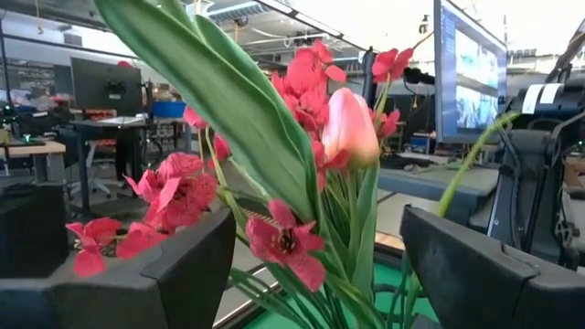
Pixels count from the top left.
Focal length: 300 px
fingertips to the pale pink tulip: 2 inches
